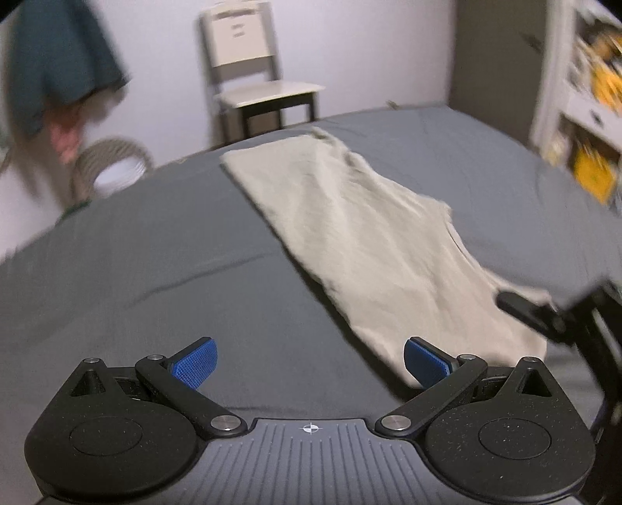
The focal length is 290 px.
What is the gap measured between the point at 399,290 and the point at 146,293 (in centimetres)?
29.2

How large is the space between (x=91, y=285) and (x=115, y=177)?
0.982 metres

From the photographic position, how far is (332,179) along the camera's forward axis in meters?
0.449

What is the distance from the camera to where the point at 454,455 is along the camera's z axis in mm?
49

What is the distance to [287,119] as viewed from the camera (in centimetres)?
167.8

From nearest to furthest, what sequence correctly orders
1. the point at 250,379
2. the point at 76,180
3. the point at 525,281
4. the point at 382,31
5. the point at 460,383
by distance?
the point at 460,383, the point at 250,379, the point at 525,281, the point at 76,180, the point at 382,31

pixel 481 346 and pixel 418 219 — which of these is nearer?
pixel 481 346

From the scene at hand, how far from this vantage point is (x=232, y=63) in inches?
48.64

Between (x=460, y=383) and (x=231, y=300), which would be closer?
(x=460, y=383)

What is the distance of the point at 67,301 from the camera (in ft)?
0.994

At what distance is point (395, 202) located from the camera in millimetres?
395

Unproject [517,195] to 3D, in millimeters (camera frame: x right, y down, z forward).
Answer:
(387, -142, 432)

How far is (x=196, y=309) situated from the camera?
297mm

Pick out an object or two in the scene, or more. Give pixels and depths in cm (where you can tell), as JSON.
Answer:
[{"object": "grey bed sheet", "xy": [156, 272], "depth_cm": 33.5}, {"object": "white chair", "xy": [241, 42], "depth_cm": 115.4}, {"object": "dark jacket", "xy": [55, 66]}, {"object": "beige garment", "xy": [362, 233], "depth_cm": 36.2}, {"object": "woven basket", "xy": [113, 167], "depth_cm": 108.1}]

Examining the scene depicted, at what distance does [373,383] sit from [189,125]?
1.640m

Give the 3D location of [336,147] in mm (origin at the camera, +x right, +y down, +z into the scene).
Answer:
(50, -236, 520)

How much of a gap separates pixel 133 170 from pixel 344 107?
57.21 inches

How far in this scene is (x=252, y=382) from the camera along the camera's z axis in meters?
0.243
